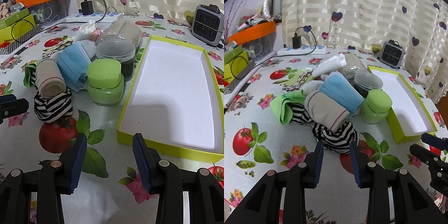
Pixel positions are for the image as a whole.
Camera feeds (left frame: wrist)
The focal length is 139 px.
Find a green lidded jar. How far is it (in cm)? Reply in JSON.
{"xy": [106, 83], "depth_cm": 18.6}
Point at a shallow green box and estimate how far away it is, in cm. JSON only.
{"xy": [168, 149], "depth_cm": 15.0}
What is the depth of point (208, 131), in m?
0.17
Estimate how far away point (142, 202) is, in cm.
12.8
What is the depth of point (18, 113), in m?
0.15
